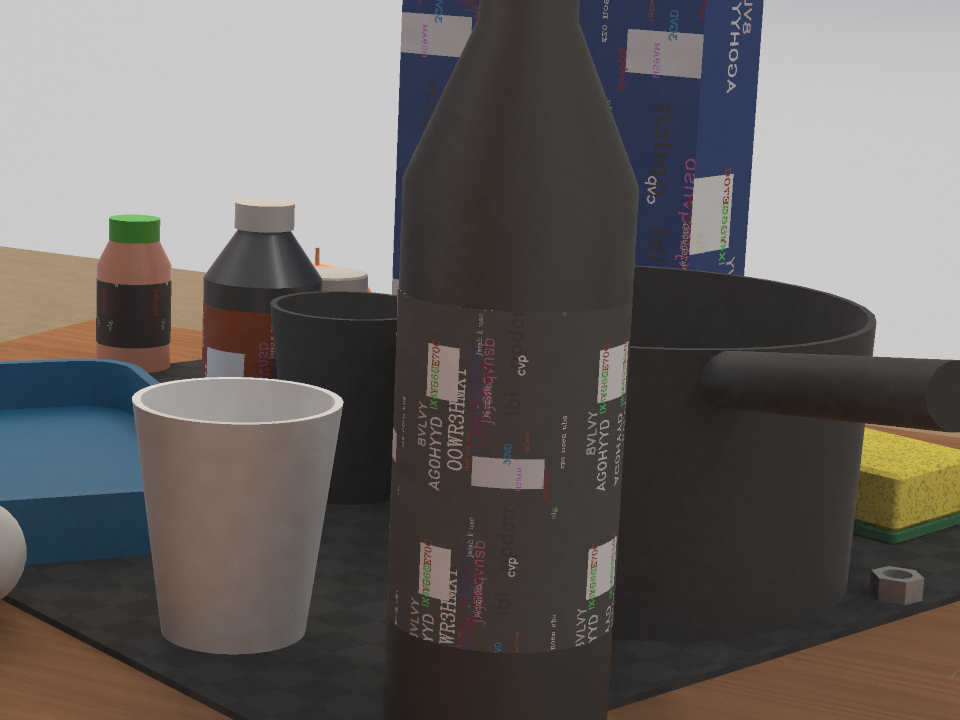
[request] For this image, determine the depth of the point at (325, 544).
[reply] 896 millimeters
[request] How far would I have to move to get from the bottle at (134, 295) to the cup at (235, 506) in a straight line?
[reply] 492 millimeters
[request] Tell me the distance from the viewpoint to the nut at (896, 585).
[reply] 847 millimeters
[request] Out of the bottle at (134, 295) and the point at (519, 666), which is closer in?
[reply] the point at (519, 666)
[request] The point at (138, 285) or the cup at (235, 506): which one is farther away from the camera?
[reply] the point at (138, 285)
[request] Which one is closer to the lens, the point at (572, 97) or the point at (409, 62), in this image?
[reply] the point at (572, 97)
[request] In this picture, how far from the camera is the point at (640, 211)?
[reply] 1060 millimeters
[request] please estimate depth for the point at (818, 531)
[reply] 815 millimeters
